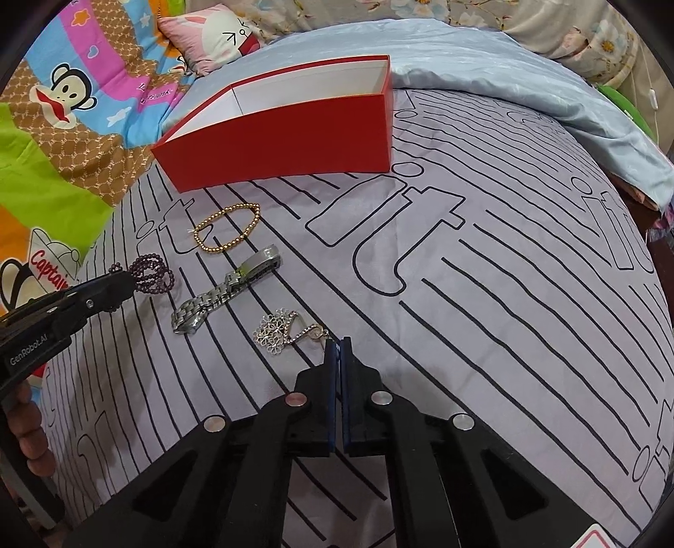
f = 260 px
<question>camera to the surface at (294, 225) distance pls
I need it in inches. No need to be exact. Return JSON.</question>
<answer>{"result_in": 7}</answer>
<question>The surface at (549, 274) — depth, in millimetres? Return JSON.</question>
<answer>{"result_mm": 123}</answer>
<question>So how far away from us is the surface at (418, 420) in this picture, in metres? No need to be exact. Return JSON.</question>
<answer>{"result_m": 0.07}</answer>
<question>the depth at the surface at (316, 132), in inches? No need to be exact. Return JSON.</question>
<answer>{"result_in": 7}</answer>
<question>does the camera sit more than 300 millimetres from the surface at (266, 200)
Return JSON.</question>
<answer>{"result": false}</answer>
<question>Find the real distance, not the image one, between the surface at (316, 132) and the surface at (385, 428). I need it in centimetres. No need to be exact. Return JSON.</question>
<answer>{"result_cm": 18}</answer>
